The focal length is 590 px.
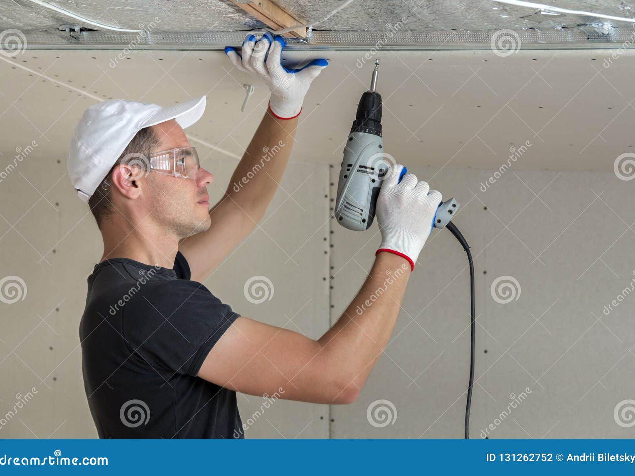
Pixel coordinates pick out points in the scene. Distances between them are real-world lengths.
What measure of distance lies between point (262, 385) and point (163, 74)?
0.72 m

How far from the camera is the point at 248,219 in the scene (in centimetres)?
149

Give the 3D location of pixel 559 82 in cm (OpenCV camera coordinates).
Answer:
(46, -29, 112)

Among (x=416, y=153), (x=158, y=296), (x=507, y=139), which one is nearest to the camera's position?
(x=158, y=296)

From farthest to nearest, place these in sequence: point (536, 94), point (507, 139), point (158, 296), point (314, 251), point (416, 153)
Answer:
point (314, 251)
point (416, 153)
point (507, 139)
point (536, 94)
point (158, 296)

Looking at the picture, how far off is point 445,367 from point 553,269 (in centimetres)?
49

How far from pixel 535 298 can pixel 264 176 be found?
1.05m

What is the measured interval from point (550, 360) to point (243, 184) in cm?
117

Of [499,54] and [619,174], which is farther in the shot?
[619,174]

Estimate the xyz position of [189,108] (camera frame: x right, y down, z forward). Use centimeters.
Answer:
(-26, -26, 120)

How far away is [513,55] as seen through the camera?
40.4 inches

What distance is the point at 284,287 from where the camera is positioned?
2194mm

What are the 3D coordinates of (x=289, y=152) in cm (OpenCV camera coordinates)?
(-7, -21, 143)

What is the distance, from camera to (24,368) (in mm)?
2360

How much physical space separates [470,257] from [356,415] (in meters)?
1.06

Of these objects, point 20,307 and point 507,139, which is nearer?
point 507,139

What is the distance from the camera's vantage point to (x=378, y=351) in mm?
984

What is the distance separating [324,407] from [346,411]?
3.2 inches

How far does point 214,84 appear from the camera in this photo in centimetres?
134

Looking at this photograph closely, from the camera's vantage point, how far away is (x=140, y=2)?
3.41 ft

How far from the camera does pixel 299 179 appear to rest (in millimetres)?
2207

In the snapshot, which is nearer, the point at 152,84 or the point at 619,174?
the point at 152,84

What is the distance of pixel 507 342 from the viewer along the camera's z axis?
1.96 meters
